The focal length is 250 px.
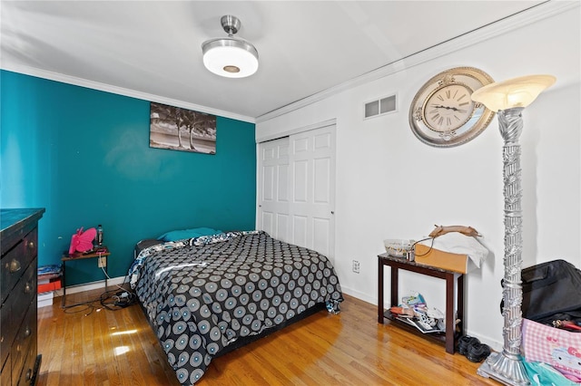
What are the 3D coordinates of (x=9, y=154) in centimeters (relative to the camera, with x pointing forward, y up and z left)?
(258, 39, 285)

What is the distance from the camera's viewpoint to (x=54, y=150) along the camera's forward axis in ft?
9.18

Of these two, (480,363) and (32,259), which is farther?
(480,363)

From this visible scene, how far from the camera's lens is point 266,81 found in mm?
2936

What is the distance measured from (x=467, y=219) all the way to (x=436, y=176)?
17.6 inches

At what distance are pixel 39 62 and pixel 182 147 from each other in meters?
1.61

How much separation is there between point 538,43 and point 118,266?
4611mm

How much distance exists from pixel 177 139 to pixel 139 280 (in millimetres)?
1954

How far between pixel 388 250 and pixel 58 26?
3278 mm

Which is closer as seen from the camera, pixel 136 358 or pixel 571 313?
pixel 571 313

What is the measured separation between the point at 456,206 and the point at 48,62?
4.10 meters

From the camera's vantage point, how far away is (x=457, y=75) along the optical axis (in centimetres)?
216

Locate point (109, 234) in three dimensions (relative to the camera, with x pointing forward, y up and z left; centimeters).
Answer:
(312, -51, 222)

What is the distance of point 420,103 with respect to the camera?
2.37 meters

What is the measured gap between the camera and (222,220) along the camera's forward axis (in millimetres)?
4094

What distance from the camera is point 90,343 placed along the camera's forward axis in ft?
6.53

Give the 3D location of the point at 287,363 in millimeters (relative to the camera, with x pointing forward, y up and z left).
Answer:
(1805, -1213, 23)

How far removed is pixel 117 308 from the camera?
2.57m

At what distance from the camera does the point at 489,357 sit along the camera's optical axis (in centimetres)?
178

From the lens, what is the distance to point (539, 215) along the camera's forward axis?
1.80 m

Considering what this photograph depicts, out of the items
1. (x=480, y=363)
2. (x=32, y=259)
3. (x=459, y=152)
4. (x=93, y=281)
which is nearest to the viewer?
(x=32, y=259)

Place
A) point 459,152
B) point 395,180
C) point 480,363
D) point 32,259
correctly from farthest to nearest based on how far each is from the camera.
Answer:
point 395,180
point 459,152
point 480,363
point 32,259

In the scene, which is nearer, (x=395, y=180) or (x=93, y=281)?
(x=395, y=180)
